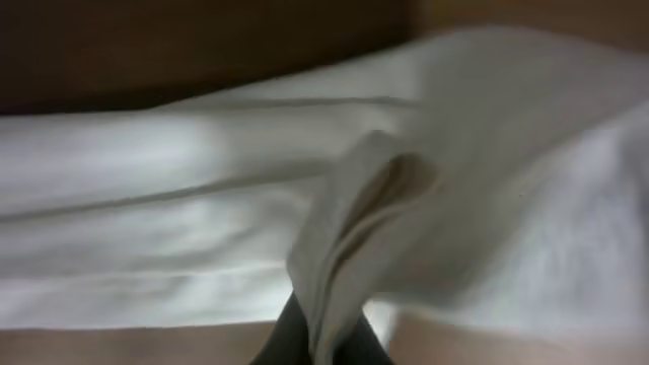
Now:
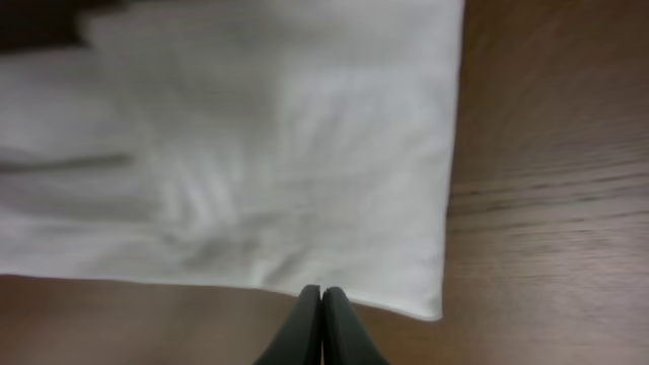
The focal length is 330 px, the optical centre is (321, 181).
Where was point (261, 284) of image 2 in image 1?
[169, 324]
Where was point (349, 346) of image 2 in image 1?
on the gripper
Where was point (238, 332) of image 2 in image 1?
out of view
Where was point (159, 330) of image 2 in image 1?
out of view
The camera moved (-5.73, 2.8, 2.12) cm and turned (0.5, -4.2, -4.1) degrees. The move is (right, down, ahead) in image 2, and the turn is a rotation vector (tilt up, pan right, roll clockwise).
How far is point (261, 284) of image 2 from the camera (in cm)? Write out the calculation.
Match in image 1: (169, 324)
Lens distortion: small
With the camera's turn undone = (169, 324) rotated by (-0.5, 4.2, 4.1) degrees = (187, 313)
Disparity in x = 187 − 261 = -74 px
Pixels from centre = 187 − 321 = -134 px
Depth = (focal length × move right − pixels from centre × move ahead) / disparity = (330 × (-5.73) − (-134) × 2.12) / (-74) = (-1890.9 − (-284.08)) / (-74) = -1606.82 / (-74) = 21.7 cm
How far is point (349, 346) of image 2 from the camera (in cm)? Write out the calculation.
Match in image 1: it moves with the camera, so can't triangulate
Estimated depth ≈ 6.0 cm
